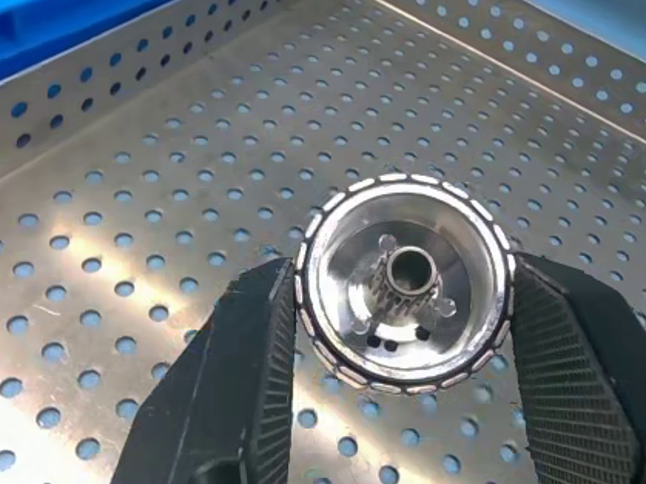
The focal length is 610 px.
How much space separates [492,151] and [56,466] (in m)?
0.24

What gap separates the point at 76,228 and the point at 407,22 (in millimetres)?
249

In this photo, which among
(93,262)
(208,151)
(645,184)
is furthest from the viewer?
(645,184)

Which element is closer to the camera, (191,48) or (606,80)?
(191,48)

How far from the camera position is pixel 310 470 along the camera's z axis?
0.635 feet

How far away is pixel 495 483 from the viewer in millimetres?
205

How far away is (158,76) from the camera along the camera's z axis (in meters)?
0.28

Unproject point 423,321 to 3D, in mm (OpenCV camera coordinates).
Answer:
(16, 13, 100)

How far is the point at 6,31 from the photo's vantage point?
0.713ft

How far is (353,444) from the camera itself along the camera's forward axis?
0.667 feet

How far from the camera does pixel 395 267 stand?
96mm

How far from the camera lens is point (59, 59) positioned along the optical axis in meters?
0.22

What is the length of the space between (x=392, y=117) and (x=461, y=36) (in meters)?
0.10

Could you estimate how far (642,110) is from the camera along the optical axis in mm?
343

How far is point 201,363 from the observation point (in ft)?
0.24

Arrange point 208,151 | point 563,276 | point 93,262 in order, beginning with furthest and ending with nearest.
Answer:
point 208,151 > point 93,262 > point 563,276

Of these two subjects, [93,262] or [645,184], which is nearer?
[93,262]

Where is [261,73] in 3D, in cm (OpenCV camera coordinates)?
(-3.2, -8.8, 31.1)

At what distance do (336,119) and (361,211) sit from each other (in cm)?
20.6

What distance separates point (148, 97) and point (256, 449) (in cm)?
24.3

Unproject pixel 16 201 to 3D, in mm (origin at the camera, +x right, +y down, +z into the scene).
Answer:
(-115, -15, 227)

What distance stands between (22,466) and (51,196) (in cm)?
10.1
